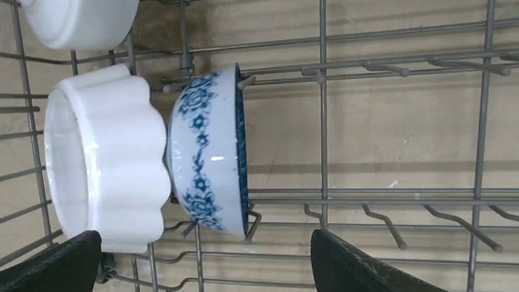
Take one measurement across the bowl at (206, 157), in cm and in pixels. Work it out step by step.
Real size ≈ 9.2 cm
Edges: (202, 76), (209, 227)
Apparent size = √((209 - 202)² + (227 - 76)²) = 151 px
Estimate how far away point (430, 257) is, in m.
0.309
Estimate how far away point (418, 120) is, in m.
0.293
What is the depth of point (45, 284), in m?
0.103
